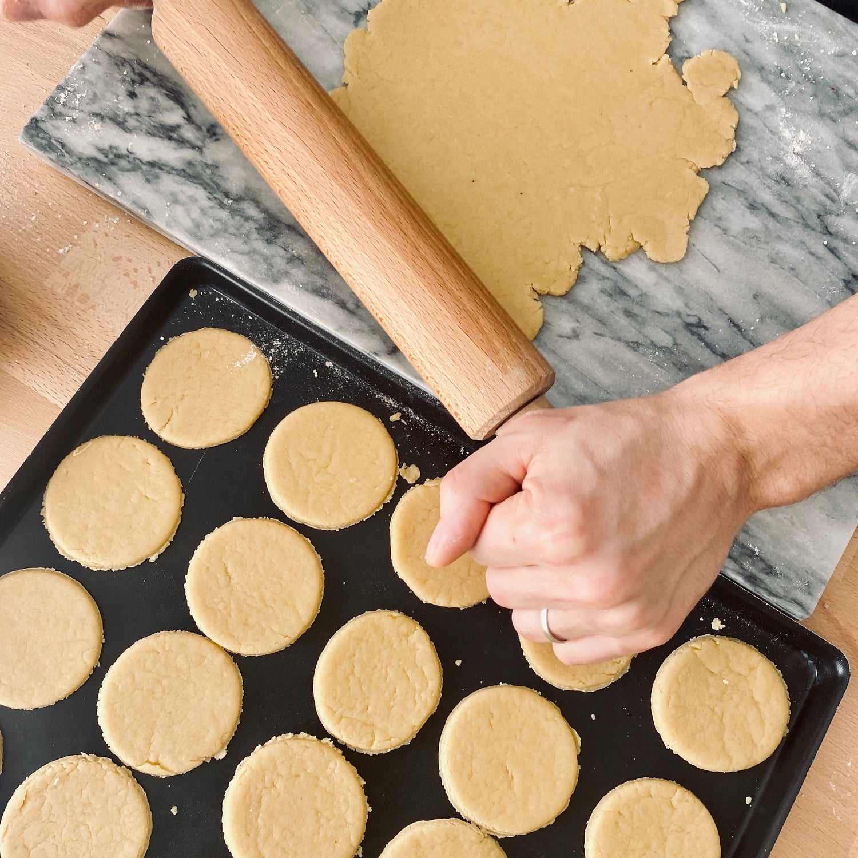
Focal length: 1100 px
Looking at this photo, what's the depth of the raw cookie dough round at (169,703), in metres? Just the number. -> 0.494
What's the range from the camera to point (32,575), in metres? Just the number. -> 0.499
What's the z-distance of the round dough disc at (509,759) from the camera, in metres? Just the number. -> 0.496
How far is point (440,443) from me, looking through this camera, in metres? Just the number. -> 0.525
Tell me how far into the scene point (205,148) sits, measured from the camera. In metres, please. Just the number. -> 0.533
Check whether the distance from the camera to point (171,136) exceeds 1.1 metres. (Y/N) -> N.
